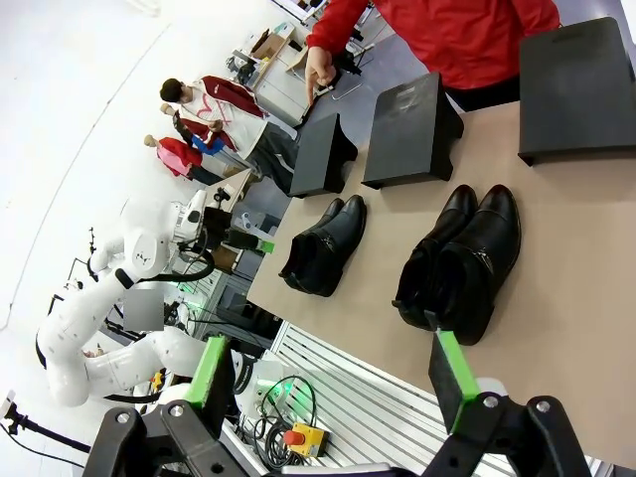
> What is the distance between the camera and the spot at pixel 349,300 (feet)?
2.6 feet
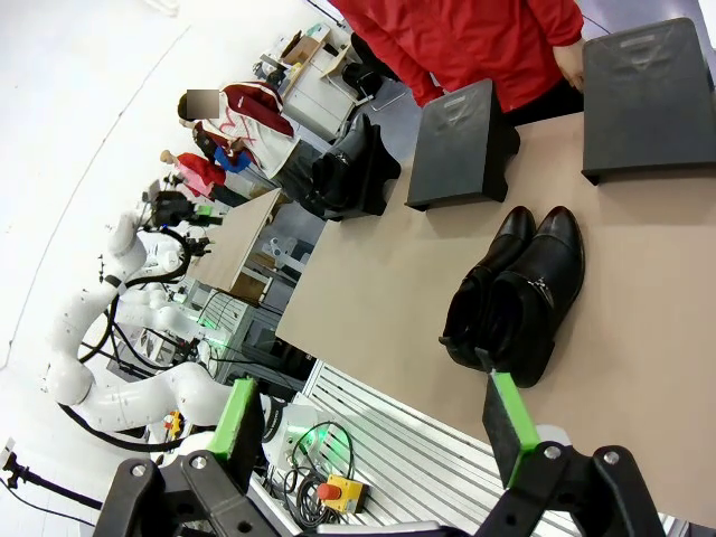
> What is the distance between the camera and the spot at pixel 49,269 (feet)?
11.9 feet
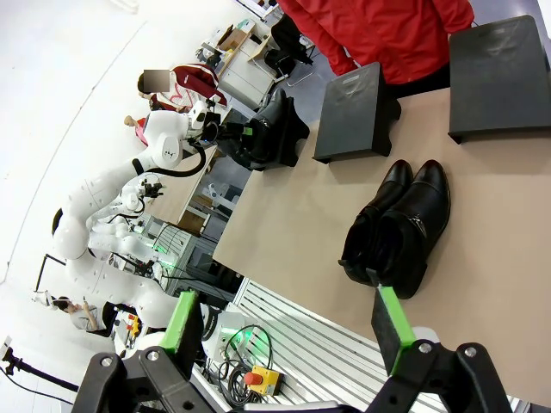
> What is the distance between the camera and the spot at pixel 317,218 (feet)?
2.6 feet
